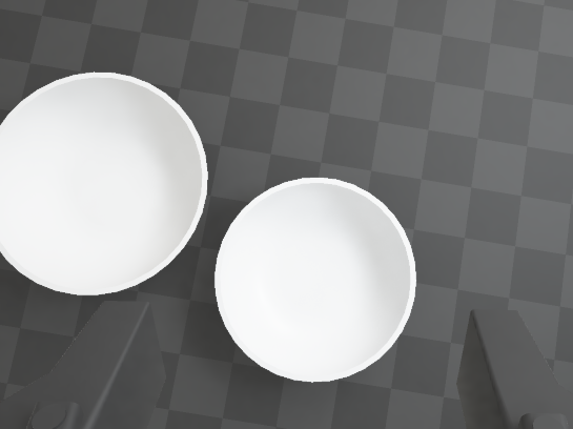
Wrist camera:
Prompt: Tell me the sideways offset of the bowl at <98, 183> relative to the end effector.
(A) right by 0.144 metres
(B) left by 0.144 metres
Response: B

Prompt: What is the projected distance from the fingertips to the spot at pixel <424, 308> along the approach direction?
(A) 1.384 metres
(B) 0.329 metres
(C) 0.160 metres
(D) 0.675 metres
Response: C

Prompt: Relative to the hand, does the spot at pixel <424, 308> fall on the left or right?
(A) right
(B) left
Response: A

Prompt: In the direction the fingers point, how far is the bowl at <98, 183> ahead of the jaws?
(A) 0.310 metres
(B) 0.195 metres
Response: B

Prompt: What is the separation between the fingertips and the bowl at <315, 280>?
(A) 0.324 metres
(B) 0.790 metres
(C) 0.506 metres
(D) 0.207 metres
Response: D

